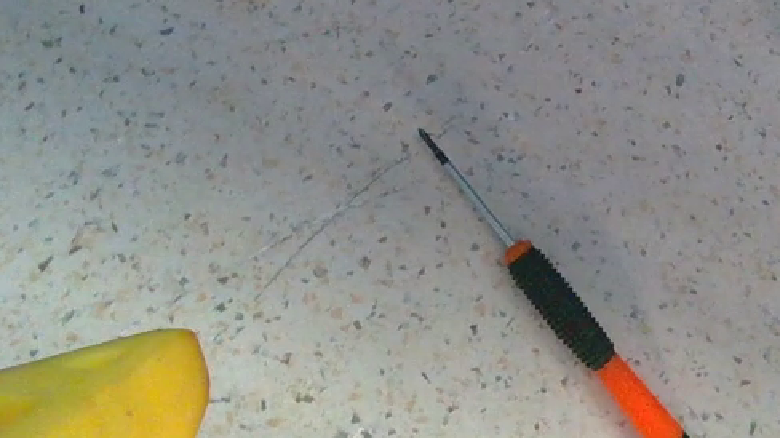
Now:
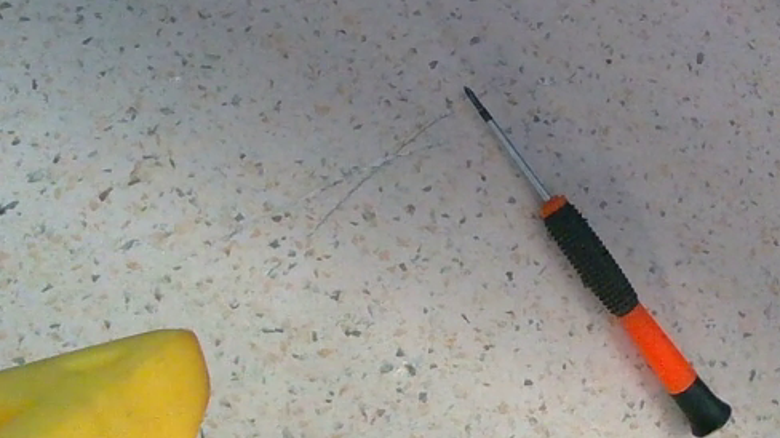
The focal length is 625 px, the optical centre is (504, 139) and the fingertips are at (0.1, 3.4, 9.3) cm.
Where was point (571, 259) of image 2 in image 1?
[540, 308]
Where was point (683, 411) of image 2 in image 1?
out of view
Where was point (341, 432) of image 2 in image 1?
out of view
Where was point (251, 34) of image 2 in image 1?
[196, 88]
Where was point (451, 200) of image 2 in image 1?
[408, 251]
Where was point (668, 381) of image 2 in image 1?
out of view
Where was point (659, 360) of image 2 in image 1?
[643, 416]
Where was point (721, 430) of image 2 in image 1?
out of view
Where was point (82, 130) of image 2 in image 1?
[22, 199]
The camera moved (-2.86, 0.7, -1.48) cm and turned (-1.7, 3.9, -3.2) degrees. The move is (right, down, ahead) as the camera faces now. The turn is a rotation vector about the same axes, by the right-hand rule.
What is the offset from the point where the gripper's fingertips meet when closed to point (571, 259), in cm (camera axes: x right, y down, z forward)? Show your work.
Match in image 1: (540, 308)
Lens distortion: small
With the camera's turn undone = (540, 308) rotated by (1.7, -3.9, 3.2) degrees = (488, 289)
Shift in x = 488 - 571 = -83 px
Pixels from centre = 488 - 504 = -16 px
Depth = (focal length * move right - pixels from centre * move ahead) / shift = (625 * (-2.86) - (-16) * (-1.48)) / (-83) = (-1787.5 - 23.68) / (-83) = -1811.18 / (-83) = 21.8 cm
Right of the camera = (x - centre x) * depth / focal length = (571 - 504) * 21.8 / 625 = 2.3 cm
Down from the camera = (y - centre y) * depth / focal length = (259 - 139) * 21.8 / 625 = 4.2 cm
Offset = (right, down, depth) - fingertips = (2.3, 4.2, 21.8) - (0.1, 3.4, 9.3) = (2.2, 0.8, 12.5) cm
Between the fingers? no
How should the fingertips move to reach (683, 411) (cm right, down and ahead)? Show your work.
Match in image 1: out of view, so can't triangulate
Depth by eye ≈ 21.1 cm
Right of the camera = (x - centre x) * depth / focal length = (683 - 504) * 21.1 / 625 = 6.0 cm
Down from the camera = (y - centre y) * depth / focal length = (411 - 139) * 21.1 / 625 = 9.2 cm
Offset = (right, down, depth) - fingertips = (6.0, 9.2, 21.1) - (0.1, 3.4, 9.3) = (5.9, 5.8, 11.8) cm
Between the fingers? no
